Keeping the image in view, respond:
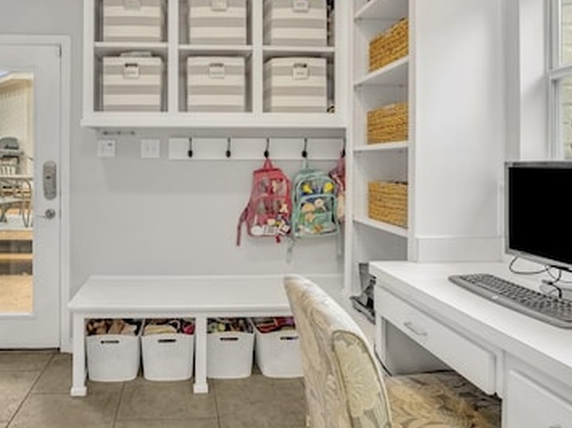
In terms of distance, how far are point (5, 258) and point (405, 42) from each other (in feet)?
8.38

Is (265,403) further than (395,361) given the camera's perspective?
Yes

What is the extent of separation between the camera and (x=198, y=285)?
114 inches

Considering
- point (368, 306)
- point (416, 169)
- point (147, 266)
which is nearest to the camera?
point (416, 169)

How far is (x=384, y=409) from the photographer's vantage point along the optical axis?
52.3 inches

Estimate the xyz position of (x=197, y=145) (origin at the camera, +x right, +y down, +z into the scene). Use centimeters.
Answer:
(-55, -42, 290)

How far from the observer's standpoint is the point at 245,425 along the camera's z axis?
2.32 metres

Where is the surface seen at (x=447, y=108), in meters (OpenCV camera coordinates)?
(0.61, -0.42, 2.02)

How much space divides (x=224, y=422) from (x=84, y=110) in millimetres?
1676

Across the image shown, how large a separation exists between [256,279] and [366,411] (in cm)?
180

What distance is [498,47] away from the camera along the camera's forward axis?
6.69ft

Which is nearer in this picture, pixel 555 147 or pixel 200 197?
pixel 555 147

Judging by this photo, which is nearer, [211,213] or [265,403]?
[265,403]

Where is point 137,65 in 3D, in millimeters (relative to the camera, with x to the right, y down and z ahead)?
(-782, -787, 2427)

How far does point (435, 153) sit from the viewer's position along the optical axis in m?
2.02

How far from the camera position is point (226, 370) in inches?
108

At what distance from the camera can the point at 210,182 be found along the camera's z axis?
117 inches

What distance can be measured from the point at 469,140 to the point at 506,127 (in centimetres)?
15

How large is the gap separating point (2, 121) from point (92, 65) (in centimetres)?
84

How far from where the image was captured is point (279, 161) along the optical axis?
3.02 m

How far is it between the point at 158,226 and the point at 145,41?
112 centimetres

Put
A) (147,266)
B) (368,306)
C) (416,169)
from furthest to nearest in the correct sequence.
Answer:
(147,266)
(368,306)
(416,169)

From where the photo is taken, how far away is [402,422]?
154 cm
